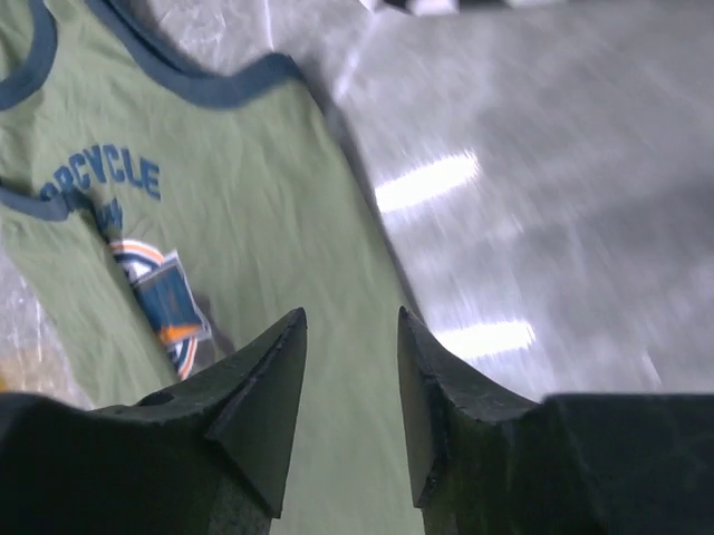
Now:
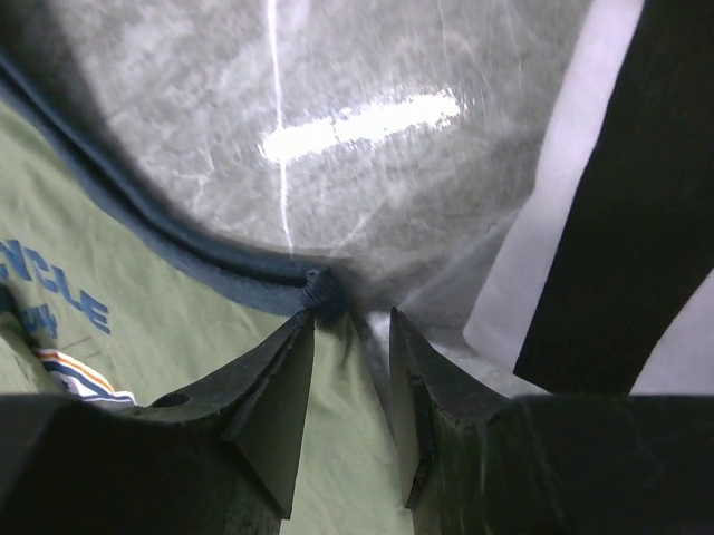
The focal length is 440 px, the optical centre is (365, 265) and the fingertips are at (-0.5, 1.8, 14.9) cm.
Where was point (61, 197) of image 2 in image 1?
[129, 92]
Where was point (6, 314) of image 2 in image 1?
[89, 216]
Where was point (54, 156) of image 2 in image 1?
[126, 58]
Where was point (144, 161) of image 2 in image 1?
[182, 41]
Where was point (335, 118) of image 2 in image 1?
out of view
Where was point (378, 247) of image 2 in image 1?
[327, 32]
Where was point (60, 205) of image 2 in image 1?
[128, 97]
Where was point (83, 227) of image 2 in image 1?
[143, 107]
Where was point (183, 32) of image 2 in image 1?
out of view
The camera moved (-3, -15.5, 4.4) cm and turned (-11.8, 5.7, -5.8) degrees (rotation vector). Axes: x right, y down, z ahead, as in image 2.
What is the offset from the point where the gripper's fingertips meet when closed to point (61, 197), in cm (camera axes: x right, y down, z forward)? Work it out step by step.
Same point in image 1: (129, 92)
Lens distortion: small
Corrected for the turn = (129, 92) rotated by (11.8, -5.7, 5.8) degrees = (63, -71)
Shift in y = -71 - 197 = -268 px
Pixels from centre = -71 - 265 = -336 px
Depth = (focal length * move down - pixels from centre * move ahead) / shift = (440 * (-15.5) - (-336) * 4.4) / (-268) = (-6820 - (-1478.4)) / (-268) = -5341.6 / (-268) = 19.9 cm
Right of the camera: about -13.9 cm
Down from the camera: about -3.1 cm
Offset = (right, down, depth) - fingertips = (-13.9, -3.1, 19.9) - (-0.5, 1.8, 14.9) = (-13.4, -4.9, 5.0) cm
Between the fingers? no
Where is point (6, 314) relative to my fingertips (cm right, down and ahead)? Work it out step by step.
Same point in image 1: (89, 216)
Lens distortion: small
Corrected for the turn = (89, 216) rotated by (11.8, -5.7, 5.8) degrees = (18, 79)
Shift in y = 79 - 314 = -235 px
Pixels from centre = 79 - 265 = -186 px
Depth = (focal length * move down - pixels from centre * move ahead) / shift = (440 * (-15.5) - (-186) * 4.4) / (-235) = (-6820 - (-818.4)) / (-235) = -6001.6 / (-235) = 25.5 cm
Right of the camera: about -21.2 cm
Down from the camera: about 2.9 cm
Offset = (right, down, depth) - fingertips = (-21.2, 2.9, 25.5) - (-0.5, 1.8, 14.9) = (-20.7, 1.1, 10.6) cm
Between the fingers? no
